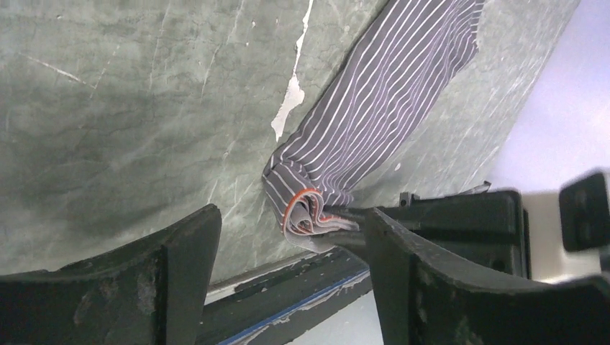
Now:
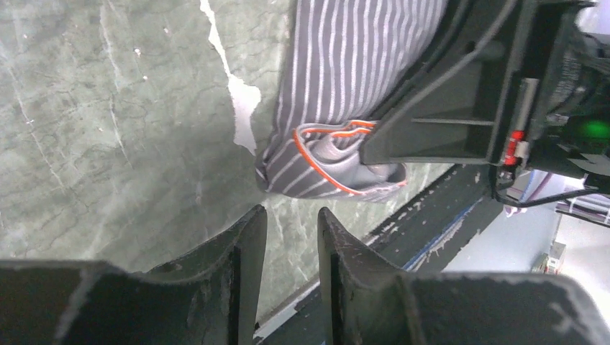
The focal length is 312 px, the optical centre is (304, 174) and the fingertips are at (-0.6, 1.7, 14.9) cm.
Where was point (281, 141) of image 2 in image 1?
[300, 147]
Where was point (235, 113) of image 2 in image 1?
[282, 103]
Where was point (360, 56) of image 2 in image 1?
[372, 107]
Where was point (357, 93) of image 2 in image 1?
[359, 131]
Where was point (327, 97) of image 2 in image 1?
[342, 124]
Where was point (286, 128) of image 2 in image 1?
[308, 136]
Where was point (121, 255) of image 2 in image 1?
[150, 171]
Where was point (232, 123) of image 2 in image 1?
[277, 109]
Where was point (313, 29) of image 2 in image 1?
[356, 72]
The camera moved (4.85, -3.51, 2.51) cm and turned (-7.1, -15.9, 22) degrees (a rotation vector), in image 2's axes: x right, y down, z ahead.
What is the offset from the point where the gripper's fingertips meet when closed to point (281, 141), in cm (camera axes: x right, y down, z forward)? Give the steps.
Same point in image 1: (300, 147)
Lens distortion: small
Corrected for the turn = (300, 147) rotated by (7.1, 15.9, -22) degrees = (369, 93)
Shift in x = 369 - 281 = 88 px
Pixels from centre = 369 - 304 = 65 px
Depth = (focal length * move right - pixels from centre * move ahead) / shift = (312 * 4.85 - 65 * 2.51) / 88 = (1513.2 - 163.15) / 88 = 1350.05 / 88 = 15.3 cm
Right of the camera = (x - centre x) * depth / focal length = (281 - 304) * 15.3 / 312 = -1.1 cm
Down from the camera = (y - centre y) * depth / focal length = (141 - 174) * 15.3 / 312 = -1.6 cm
Offset = (right, down, depth) - fingertips = (-1.1, -1.6, 15.3) - (-0.6, 1.7, 14.9) = (-0.5, -3.3, 0.4) cm
Between the fingers? no
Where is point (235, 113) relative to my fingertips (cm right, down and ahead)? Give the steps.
Same point in image 1: (282, 103)
Lens distortion: small
Corrected for the turn = (282, 103) rotated by (7.1, 15.9, -22) degrees = (334, 58)
Shift in x = 334 - 235 = 99 px
Pixels from centre = 334 - 304 = 30 px
Depth = (focal length * move right - pixels from centre * move ahead) / shift = (312 * 4.85 - 30 * 2.51) / 99 = (1513.2 - 75.3) / 99 = 1437.9 / 99 = 14.5 cm
Right of the camera = (x - centre x) * depth / focal length = (235 - 304) * 14.5 / 312 = -3.2 cm
Down from the camera = (y - centre y) * depth / focal length = (113 - 174) * 14.5 / 312 = -2.8 cm
Offset = (right, down, depth) - fingertips = (-3.2, -2.8, 14.5) - (-0.6, 1.7, 14.9) = (-2.6, -4.5, -0.4) cm
Between the fingers? no
